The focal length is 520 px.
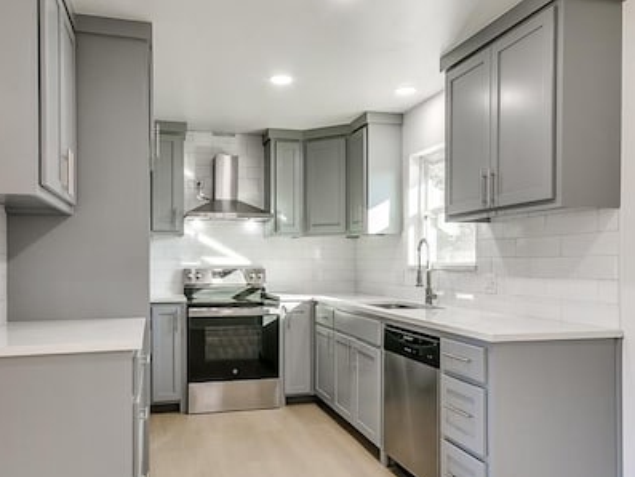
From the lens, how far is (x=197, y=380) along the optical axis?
13.2 feet

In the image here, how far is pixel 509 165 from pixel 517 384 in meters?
1.03

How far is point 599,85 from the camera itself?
2428 millimetres

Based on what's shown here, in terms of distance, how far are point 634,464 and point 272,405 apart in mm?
2590

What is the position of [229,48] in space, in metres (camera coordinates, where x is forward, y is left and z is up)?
(2.95, 0.51, 1.06)

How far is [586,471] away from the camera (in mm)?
2323

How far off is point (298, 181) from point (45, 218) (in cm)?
263

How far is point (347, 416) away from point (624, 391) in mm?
1800

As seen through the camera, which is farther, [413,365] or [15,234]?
[413,365]

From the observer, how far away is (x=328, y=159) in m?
4.70

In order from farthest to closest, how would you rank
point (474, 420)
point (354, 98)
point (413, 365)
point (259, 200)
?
point (259, 200), point (354, 98), point (413, 365), point (474, 420)

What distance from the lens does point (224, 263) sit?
479 centimetres

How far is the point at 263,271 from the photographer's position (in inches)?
188

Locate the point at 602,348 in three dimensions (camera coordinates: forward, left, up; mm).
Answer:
(2393, -1227, -485)

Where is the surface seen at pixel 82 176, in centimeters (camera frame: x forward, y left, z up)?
(245, 115, 30)

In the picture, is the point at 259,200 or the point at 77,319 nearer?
the point at 77,319

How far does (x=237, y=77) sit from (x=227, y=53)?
1.29ft

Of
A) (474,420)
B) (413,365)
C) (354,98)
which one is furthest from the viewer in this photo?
(354,98)

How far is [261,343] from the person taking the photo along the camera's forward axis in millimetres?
4222

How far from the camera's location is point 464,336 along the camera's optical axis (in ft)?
7.78

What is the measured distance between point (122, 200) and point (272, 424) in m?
2.15

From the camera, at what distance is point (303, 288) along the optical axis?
5.01 meters

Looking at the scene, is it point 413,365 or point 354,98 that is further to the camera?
point 354,98
